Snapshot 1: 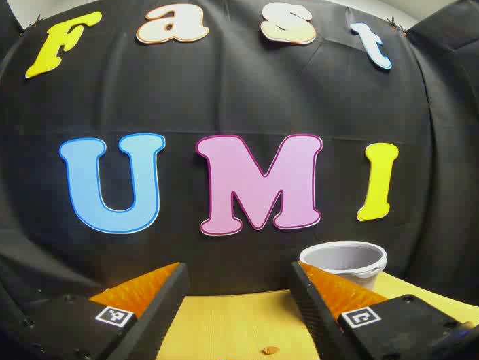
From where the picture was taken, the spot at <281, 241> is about 57 cm away.
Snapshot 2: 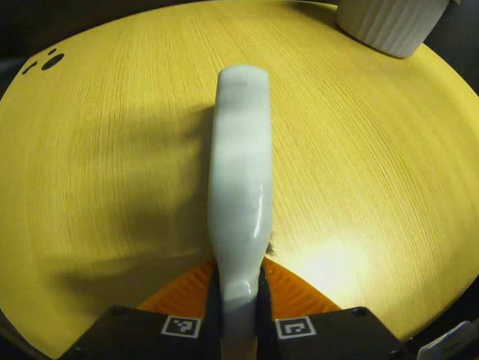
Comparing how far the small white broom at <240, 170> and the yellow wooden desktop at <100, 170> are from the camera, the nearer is the small white broom.
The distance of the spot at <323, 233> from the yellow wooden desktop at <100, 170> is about 19 cm.
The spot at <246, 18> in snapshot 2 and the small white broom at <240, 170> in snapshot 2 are 31 cm apart.
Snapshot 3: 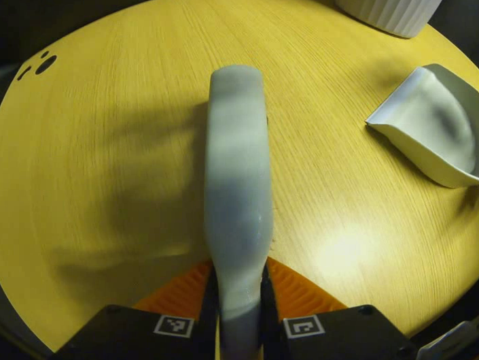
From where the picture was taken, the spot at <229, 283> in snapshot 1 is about 58 cm away.
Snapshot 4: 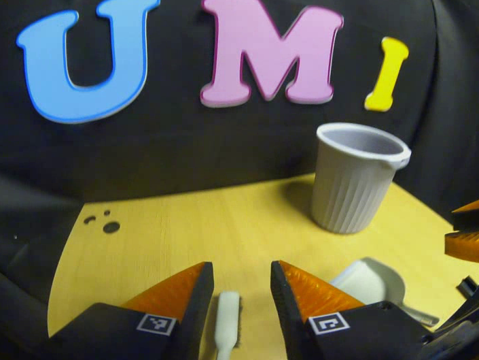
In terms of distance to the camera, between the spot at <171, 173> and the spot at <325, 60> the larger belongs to the spot at <171, 173>.
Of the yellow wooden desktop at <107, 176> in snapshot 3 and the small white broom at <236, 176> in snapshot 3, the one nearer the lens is the small white broom.
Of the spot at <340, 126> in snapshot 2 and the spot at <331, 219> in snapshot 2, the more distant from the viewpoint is the spot at <340, 126> in snapshot 2.
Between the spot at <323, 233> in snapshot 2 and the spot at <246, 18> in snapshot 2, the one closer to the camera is the spot at <323, 233> in snapshot 2.
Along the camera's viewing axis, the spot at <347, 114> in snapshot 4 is 48 cm out.
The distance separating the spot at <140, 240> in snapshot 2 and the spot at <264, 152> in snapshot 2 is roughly 11 cm.
